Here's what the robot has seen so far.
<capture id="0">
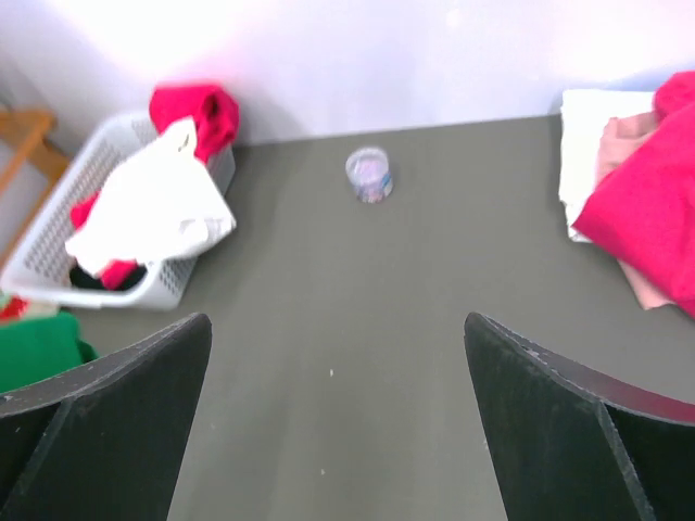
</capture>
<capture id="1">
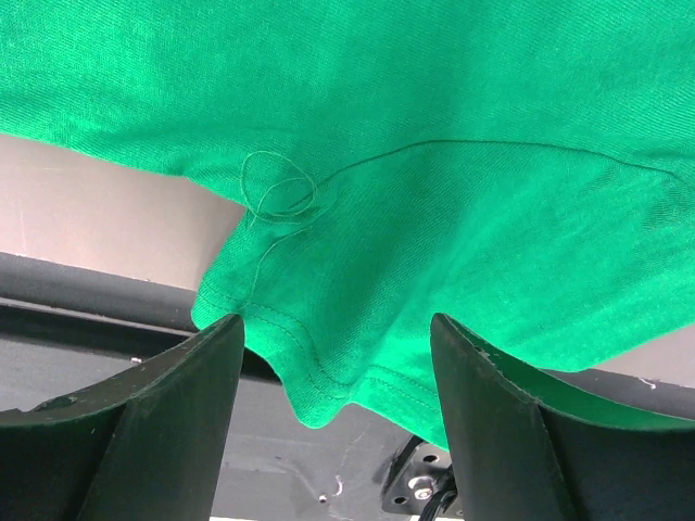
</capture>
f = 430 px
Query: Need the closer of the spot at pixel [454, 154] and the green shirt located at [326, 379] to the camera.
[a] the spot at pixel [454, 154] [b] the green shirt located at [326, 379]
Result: [a] the spot at pixel [454, 154]
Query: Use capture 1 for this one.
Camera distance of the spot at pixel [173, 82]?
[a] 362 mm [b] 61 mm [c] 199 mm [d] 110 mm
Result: [d] 110 mm
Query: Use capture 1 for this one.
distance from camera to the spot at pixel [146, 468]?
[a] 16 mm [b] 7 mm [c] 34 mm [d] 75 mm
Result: [d] 75 mm
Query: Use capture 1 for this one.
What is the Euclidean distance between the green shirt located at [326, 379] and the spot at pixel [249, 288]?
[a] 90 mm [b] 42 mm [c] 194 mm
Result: [b] 42 mm
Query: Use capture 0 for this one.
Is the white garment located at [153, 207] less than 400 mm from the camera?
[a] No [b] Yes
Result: [a] No
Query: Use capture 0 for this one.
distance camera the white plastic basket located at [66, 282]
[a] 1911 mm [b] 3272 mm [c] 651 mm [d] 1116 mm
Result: [c] 651 mm
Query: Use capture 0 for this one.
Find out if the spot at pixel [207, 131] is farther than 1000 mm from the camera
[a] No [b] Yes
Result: [a] No
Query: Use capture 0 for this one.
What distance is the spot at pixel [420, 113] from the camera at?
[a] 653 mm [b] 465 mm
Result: [a] 653 mm
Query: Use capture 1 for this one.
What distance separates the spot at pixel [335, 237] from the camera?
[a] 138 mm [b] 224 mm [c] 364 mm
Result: [a] 138 mm
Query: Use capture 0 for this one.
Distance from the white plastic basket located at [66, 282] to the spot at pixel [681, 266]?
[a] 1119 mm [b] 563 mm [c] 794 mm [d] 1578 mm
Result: [c] 794 mm
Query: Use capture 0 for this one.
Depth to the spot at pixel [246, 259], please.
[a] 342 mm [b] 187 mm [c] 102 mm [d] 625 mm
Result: [d] 625 mm
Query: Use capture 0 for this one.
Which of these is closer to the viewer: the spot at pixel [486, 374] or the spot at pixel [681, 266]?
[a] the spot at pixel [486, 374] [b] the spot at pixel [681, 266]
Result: [a] the spot at pixel [486, 374]
